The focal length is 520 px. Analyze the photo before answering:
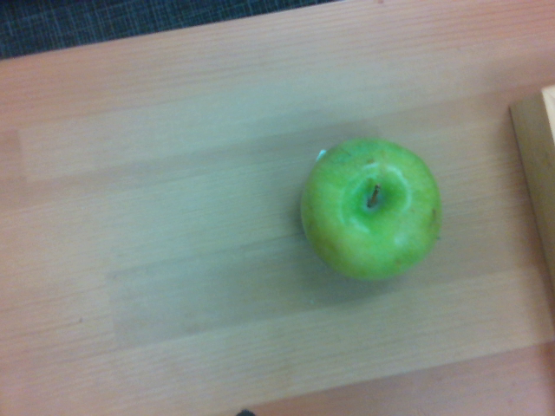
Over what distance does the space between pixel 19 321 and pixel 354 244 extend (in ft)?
0.561

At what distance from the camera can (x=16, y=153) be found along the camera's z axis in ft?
0.886

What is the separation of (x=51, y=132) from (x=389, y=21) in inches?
7.39

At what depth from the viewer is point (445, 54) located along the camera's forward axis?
11.29 inches

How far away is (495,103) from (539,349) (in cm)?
13.4

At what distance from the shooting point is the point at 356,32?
28.6 cm

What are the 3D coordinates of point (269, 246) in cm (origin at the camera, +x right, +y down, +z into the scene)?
(-0.5, 2.3, 27.4)

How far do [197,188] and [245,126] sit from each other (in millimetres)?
42

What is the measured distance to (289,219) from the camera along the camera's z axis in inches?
10.90

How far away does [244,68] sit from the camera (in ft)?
0.921

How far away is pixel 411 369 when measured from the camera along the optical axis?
0.903ft

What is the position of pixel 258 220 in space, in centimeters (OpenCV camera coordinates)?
(-1.0, 0.9, 27.5)

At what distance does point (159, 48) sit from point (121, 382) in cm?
17.3

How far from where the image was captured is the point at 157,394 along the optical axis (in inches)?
10.53

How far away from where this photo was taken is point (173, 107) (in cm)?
27.6

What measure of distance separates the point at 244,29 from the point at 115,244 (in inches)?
5.19

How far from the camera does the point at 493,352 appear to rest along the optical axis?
282 millimetres

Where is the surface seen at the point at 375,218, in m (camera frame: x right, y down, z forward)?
(0.044, 0.007, 0.239)
